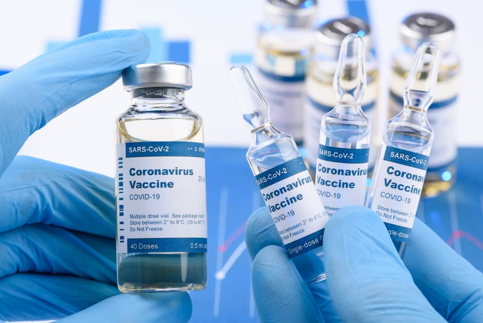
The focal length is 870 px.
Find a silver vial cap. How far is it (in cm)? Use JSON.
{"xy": [157, 75], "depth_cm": 25.2}
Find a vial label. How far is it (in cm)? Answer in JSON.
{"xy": [161, 197], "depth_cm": 24.8}
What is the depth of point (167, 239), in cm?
24.8
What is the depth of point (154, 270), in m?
0.249
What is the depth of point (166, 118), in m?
0.253
